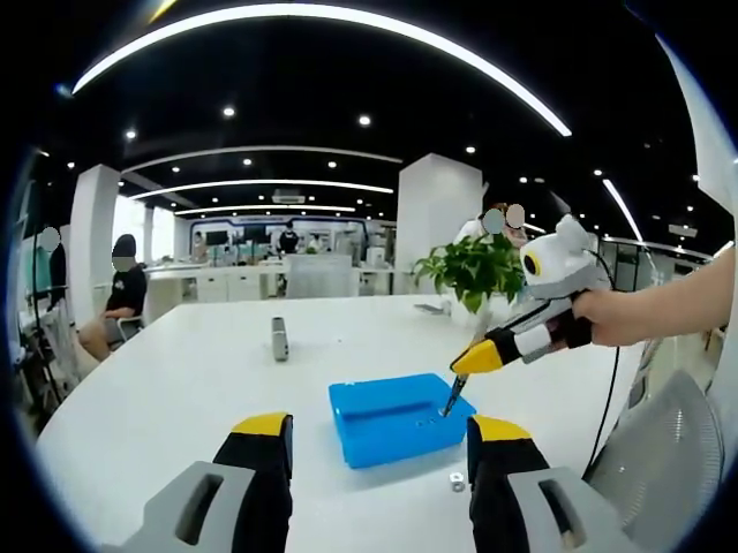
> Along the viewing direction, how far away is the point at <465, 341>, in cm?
66.6 centimetres
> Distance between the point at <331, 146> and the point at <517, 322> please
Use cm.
381.4 centimetres
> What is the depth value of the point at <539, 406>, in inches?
13.2 inches
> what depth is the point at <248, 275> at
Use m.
2.271 metres
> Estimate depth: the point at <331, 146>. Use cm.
311.7 centimetres
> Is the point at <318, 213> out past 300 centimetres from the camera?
Yes
